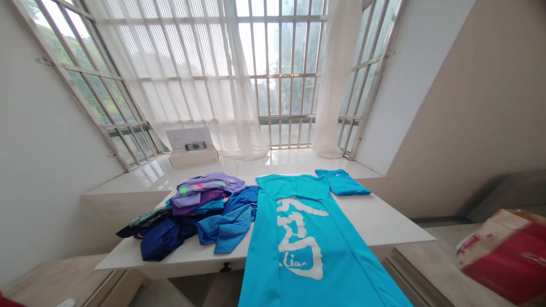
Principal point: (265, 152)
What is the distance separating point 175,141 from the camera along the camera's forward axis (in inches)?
44.89

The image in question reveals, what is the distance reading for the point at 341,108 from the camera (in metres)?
1.063

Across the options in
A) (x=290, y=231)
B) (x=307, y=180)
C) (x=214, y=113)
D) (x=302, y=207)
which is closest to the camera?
(x=290, y=231)

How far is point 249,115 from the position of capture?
1.158 m

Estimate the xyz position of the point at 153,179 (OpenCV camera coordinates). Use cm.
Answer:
(-116.3, 36.9, 136.6)

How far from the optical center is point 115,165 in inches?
38.62

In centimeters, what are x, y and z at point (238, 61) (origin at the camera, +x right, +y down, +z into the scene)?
(-20.3, -88.8, 96.7)

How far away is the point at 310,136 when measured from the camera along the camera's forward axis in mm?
1343

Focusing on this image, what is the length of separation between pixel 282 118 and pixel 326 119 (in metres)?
0.378

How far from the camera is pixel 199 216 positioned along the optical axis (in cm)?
42.6

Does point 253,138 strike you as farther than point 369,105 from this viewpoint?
Yes

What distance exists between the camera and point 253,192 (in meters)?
0.578

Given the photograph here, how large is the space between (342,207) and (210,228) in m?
0.458

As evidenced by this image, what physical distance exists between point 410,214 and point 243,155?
125.3cm

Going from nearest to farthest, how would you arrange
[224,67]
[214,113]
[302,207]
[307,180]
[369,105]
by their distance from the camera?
[302,207]
[307,180]
[369,105]
[224,67]
[214,113]

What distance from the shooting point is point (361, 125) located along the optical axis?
0.916 metres

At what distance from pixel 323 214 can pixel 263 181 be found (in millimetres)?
317

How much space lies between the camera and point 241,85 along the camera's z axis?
104.9 cm

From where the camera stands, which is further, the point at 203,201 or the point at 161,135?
the point at 161,135

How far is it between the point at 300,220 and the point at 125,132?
143.7 centimetres

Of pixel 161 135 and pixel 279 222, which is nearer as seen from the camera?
pixel 279 222

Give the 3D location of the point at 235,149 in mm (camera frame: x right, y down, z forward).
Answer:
(-291, -44, 1247)

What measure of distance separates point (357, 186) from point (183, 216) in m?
0.685
